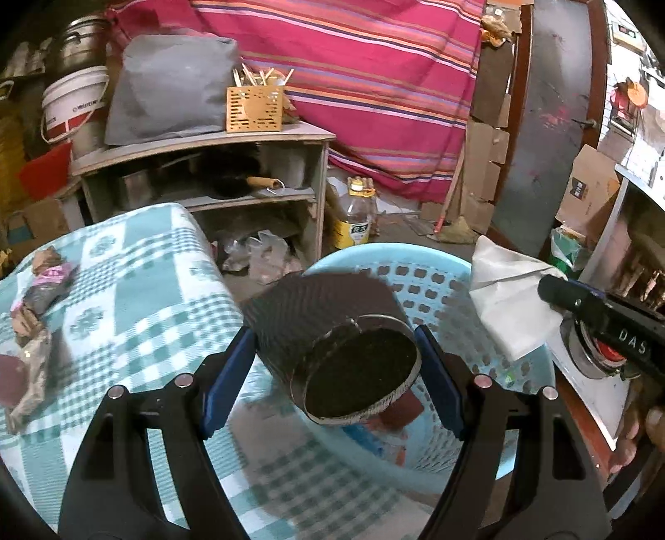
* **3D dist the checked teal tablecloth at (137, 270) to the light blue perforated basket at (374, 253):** 0.27 metres
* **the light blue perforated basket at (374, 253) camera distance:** 0.27 metres
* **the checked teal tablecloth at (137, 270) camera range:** 0.23 metres
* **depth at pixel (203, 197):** 0.70 metres
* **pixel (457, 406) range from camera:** 0.06 metres
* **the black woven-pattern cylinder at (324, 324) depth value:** 0.10 metres
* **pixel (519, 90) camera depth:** 0.92 metres
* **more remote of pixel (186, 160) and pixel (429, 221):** Pixel (429, 221)
